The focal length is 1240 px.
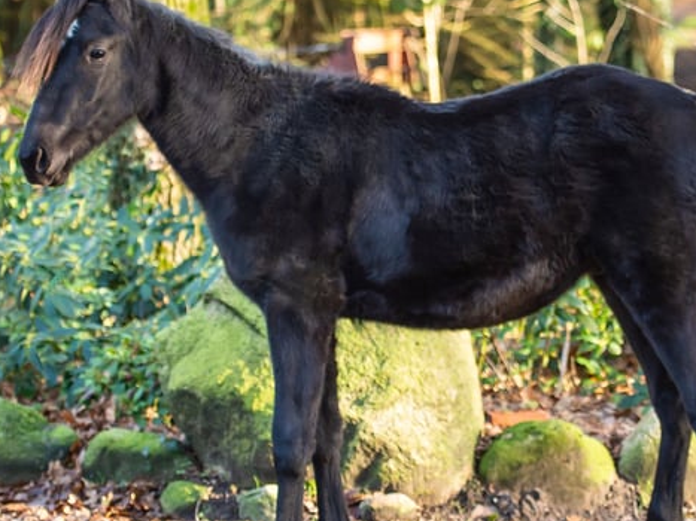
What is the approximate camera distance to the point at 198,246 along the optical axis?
320 inches

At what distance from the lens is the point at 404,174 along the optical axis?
475 cm

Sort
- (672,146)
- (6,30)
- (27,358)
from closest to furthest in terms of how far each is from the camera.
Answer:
(672,146) → (27,358) → (6,30)

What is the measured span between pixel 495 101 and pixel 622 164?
56 centimetres

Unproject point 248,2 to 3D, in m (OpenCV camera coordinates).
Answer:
(-1.19, -3.08, 14.85)

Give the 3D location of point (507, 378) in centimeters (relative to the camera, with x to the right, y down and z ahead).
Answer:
(92, 69, 712)

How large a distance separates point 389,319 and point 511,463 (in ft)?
4.66

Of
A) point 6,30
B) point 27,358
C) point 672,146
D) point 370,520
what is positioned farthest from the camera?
point 6,30

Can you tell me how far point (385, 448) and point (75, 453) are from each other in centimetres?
187

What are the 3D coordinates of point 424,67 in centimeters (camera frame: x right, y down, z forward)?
(91, -232, 1487)

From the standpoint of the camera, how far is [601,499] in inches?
229

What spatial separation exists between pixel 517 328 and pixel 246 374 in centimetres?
196

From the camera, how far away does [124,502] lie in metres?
6.15

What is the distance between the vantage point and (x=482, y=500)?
5877 millimetres

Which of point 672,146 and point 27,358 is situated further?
point 27,358

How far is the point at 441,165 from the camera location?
475cm

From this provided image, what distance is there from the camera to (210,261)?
24.6 ft

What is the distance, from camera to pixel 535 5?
15.1m

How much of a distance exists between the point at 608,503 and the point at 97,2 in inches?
128

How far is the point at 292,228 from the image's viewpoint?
465 centimetres

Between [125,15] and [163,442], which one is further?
[163,442]

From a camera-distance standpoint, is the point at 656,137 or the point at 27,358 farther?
the point at 27,358

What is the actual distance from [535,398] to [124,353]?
236 centimetres
